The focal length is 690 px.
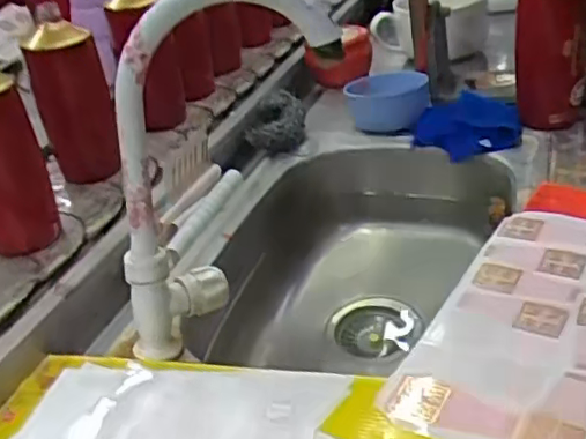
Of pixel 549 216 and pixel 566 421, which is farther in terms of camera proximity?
pixel 549 216

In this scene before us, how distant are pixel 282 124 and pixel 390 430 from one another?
501 millimetres

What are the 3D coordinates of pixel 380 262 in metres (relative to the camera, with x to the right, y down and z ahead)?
(0.104, 0.051, 0.818)

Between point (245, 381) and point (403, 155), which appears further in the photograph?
point (403, 155)

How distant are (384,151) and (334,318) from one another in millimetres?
237

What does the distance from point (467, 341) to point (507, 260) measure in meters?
0.12

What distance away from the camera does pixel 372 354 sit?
0.74 meters

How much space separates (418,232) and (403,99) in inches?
6.70

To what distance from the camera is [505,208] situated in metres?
0.84

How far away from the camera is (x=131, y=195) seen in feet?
1.78

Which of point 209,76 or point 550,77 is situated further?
point 209,76

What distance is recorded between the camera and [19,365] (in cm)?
58.9

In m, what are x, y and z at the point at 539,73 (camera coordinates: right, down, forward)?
(0.285, -0.170, 0.802)

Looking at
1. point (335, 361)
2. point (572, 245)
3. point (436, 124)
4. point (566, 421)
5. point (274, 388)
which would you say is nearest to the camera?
point (566, 421)

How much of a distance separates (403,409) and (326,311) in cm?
28.7

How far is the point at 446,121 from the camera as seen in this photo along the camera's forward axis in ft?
2.78

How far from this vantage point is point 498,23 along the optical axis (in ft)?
4.29

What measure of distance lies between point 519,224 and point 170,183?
0.38 m

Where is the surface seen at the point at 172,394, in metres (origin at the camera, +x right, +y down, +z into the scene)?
(-0.092, 0.134, 0.534)

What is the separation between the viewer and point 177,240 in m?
0.74

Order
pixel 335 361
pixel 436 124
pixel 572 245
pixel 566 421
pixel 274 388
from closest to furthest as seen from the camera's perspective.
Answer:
pixel 566 421 → pixel 274 388 → pixel 572 245 → pixel 335 361 → pixel 436 124

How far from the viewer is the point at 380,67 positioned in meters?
1.19

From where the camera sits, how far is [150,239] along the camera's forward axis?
552 mm
